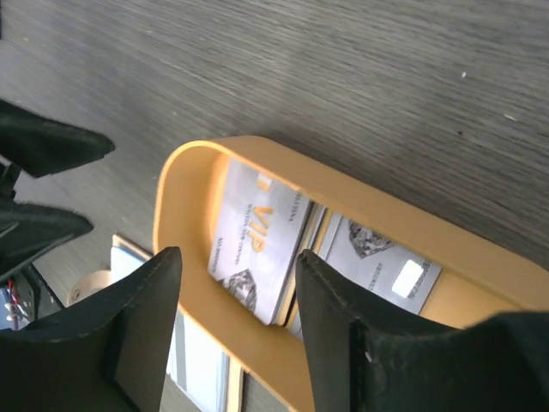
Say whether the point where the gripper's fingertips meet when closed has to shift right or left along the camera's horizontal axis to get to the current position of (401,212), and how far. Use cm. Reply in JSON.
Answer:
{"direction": "right", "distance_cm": 6.3}

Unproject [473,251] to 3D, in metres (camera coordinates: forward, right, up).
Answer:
(0.131, 0.067, -0.015)

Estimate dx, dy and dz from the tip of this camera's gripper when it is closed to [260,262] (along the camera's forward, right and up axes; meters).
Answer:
(0.045, 0.008, -0.009)

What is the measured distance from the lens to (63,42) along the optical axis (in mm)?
295

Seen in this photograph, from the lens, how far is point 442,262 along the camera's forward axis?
0.117 m

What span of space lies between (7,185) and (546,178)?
11.28 inches

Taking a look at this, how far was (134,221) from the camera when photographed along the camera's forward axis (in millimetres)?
291

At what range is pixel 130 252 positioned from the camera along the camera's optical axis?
0.300 m

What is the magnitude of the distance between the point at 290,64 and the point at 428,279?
11.3 centimetres

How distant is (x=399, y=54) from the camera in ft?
0.486

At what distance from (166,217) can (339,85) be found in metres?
0.111

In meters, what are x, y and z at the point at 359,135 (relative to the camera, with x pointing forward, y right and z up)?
(0.165, 0.037, 0.031)

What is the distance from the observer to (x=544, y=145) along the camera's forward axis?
0.129 meters

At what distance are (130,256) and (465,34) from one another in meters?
0.264

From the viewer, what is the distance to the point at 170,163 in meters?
0.179

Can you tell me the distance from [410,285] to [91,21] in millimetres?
278

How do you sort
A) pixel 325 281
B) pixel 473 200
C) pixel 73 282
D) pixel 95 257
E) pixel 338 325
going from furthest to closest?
pixel 73 282 > pixel 95 257 > pixel 473 200 > pixel 325 281 > pixel 338 325

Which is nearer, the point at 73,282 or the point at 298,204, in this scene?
the point at 298,204

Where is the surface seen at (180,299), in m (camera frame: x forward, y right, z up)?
(0.204, -0.053, -0.053)

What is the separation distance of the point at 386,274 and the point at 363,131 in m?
0.062

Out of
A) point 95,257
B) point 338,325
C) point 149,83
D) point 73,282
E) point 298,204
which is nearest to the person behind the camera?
point 338,325

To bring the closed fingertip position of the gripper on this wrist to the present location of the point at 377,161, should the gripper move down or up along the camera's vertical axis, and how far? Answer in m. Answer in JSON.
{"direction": "up", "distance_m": 0.039}

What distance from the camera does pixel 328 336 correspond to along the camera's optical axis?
0.297 feet

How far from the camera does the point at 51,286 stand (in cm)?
44.4

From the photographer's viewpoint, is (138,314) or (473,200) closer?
(138,314)

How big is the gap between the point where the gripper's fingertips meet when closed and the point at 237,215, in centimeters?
5.1

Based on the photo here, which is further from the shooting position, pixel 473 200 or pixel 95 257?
pixel 95 257
